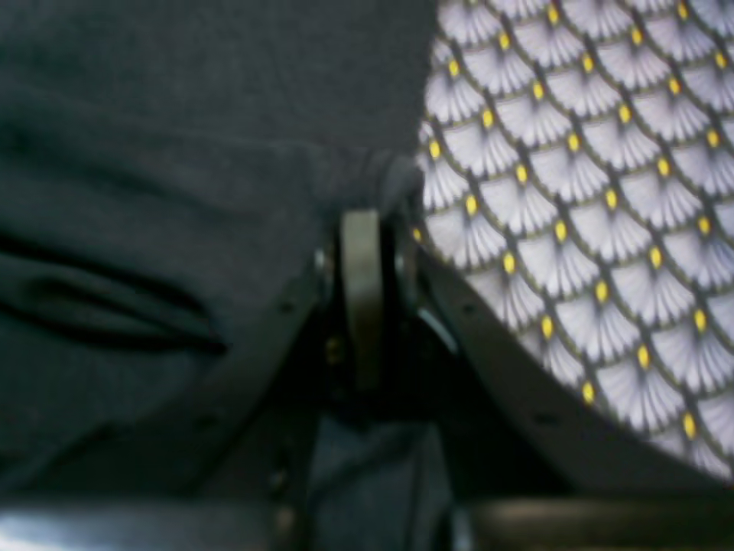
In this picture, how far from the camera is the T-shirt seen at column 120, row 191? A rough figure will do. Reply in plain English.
Estimated at 166 millimeters.
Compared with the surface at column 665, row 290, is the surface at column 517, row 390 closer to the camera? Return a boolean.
true
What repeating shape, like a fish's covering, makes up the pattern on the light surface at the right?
Scales
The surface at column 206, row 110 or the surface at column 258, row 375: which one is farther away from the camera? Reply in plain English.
Probably the surface at column 206, row 110.
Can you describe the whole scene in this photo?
A dark gray, rumpled piece of cloth lies on a pale surface decorated with a repeating design and small yellow accents. A dark, blurry gripper reaches in from the bottom of the frame and meets the fabric near the middle.
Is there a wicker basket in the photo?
No, there is no wicker basket in view.
